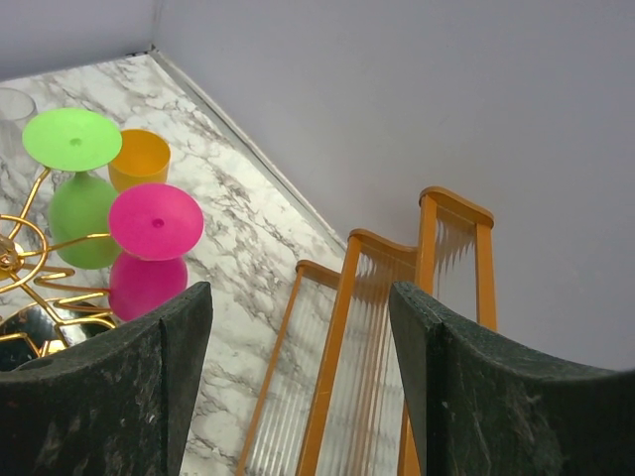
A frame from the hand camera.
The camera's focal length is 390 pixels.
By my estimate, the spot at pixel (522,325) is 64.1 centimeters from the camera.
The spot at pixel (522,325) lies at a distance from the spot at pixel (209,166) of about 63.8 centimeters.
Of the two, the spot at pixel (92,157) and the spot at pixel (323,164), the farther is the spot at pixel (323,164).
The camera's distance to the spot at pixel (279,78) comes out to 72.6 centimeters.
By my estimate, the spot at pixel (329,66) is 64.5 centimeters from the camera.
